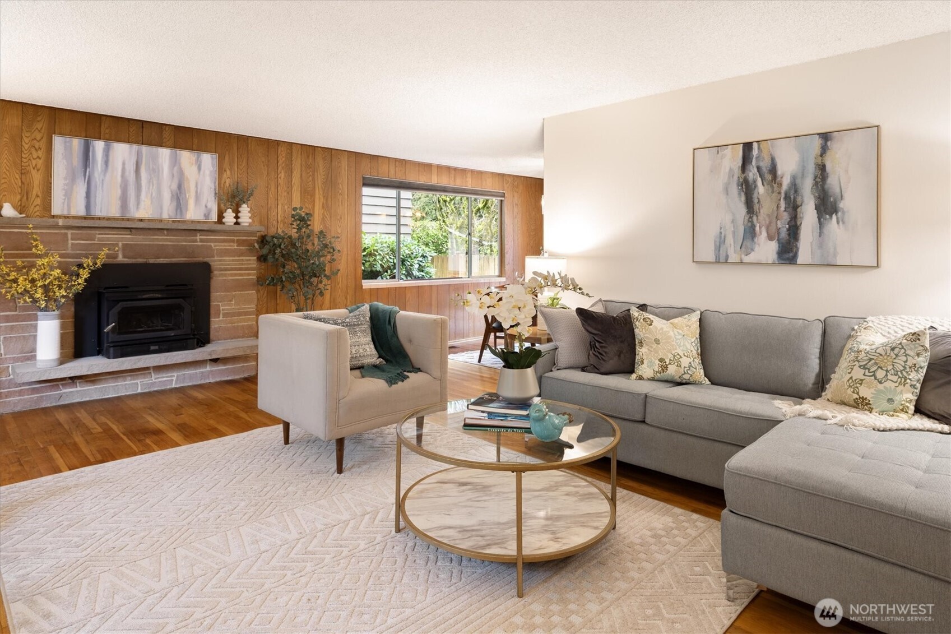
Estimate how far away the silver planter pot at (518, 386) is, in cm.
260.9
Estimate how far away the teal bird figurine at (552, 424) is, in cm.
226.8
